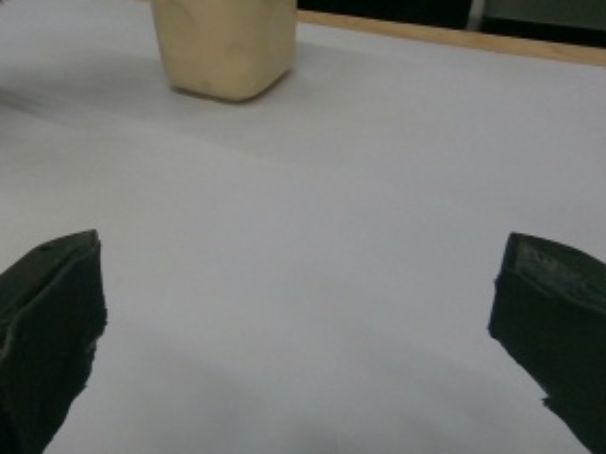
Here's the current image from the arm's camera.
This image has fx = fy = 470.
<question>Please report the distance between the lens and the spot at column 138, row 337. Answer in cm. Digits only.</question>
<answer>18.0</answer>
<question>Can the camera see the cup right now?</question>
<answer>yes</answer>
